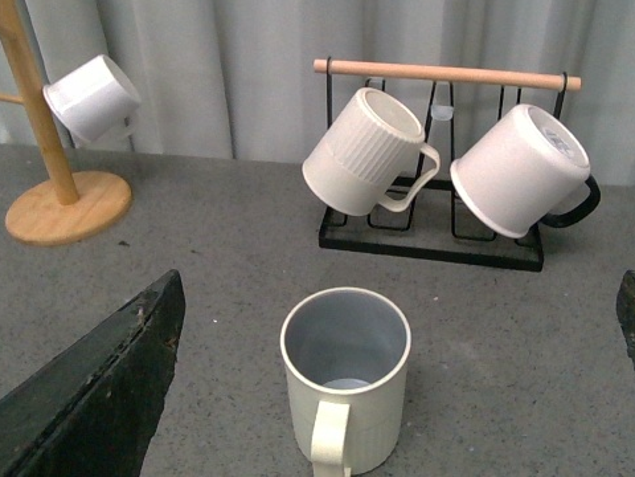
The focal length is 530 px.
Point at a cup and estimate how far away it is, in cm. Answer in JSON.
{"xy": [343, 376], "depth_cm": 40.7}
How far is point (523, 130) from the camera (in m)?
0.433
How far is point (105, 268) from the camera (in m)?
0.515
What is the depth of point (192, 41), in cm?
60.7
